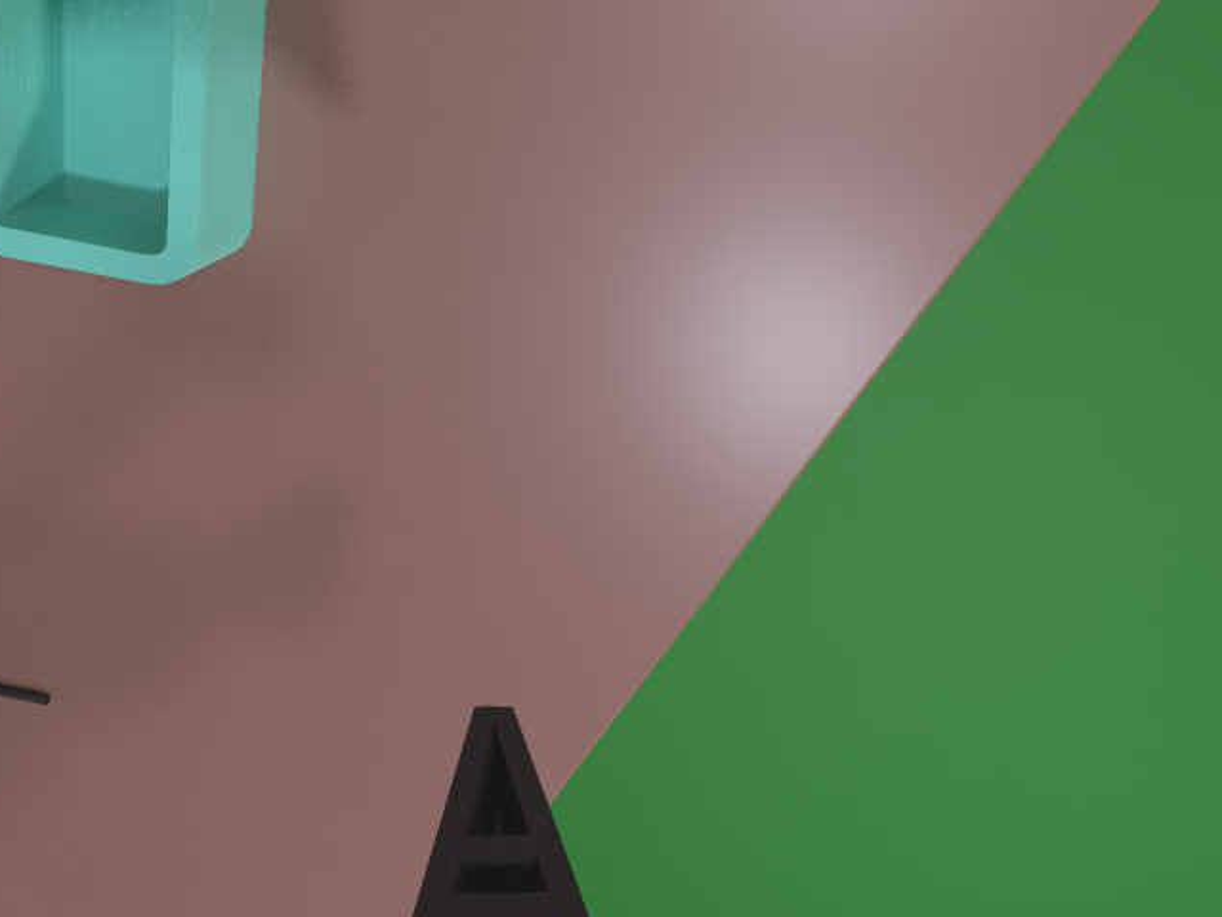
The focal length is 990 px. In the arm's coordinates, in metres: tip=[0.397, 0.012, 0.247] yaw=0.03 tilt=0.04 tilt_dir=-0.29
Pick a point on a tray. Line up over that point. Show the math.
Tray: pixel (102, 130)
Going straight down, the gripper lands at: (437, 317)
Offset right in the picture ≈ -0.088 m
Offset up in the picture ≈ 0.056 m
Picture right, in the arm's axes = (cos(yaw), sin(yaw)) = (cos(0.03), sin(0.03)) = (1.000, 0.030)
Picture up, in the arm's axes = (-sin(yaw), cos(yaw)) = (-0.030, 1.000)
Move = offset right × picture right + offset up × picture up = -0.088 × (1.000, 0.030) + 0.056 × (-0.030, 1.000) = (-0.090, 0.053) m
Goal = tip + move = (0.397, 0.012) + (-0.090, 0.053) = (0.307, 0.065) m
Length of the move = √((-0.090)² + 0.053²) = 0.104 m
Lined up to begin with (within 0.02 m)? 0.104 ≥ 0.02, so no
